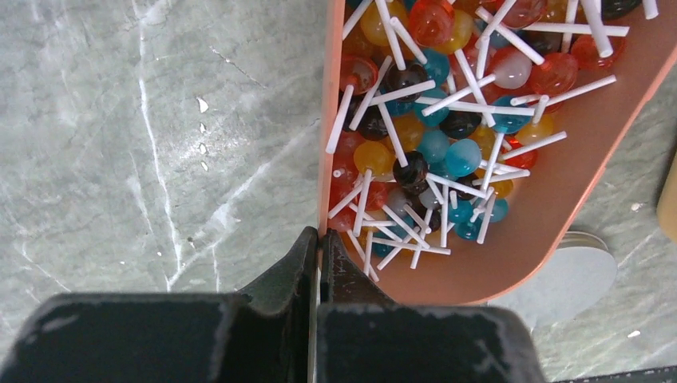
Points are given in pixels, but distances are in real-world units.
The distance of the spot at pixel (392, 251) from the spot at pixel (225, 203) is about 3.4 inches.
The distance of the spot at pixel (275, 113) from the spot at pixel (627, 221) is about 8.4 inches.
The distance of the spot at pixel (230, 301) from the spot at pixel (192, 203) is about 6.0 inches.
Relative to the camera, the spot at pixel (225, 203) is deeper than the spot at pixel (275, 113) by 1.1 inches.
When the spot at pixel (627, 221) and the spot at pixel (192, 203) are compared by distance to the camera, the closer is the spot at pixel (192, 203).
